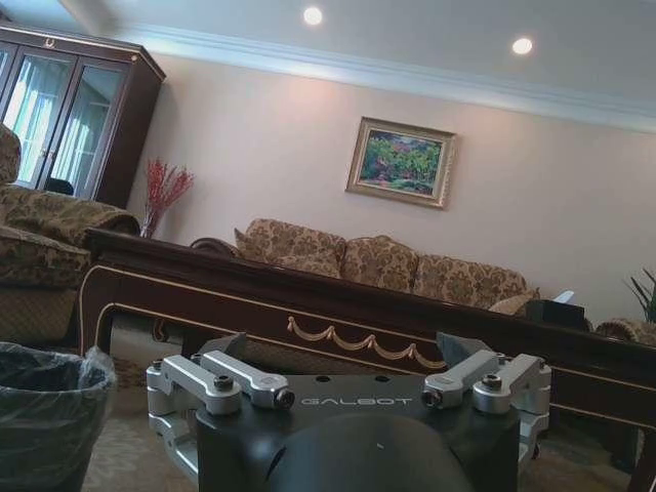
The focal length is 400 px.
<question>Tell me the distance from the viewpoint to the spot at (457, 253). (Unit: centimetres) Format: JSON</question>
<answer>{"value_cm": 314.8}</answer>
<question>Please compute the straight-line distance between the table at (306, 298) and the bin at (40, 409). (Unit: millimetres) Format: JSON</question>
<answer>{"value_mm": 671}</answer>
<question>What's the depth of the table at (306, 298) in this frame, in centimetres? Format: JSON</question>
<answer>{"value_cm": 108.6}</answer>
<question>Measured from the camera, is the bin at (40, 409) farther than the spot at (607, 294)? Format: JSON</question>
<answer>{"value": false}</answer>
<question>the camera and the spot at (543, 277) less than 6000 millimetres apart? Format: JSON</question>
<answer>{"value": true}</answer>
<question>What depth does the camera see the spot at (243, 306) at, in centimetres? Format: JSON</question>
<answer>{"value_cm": 110.1}</answer>
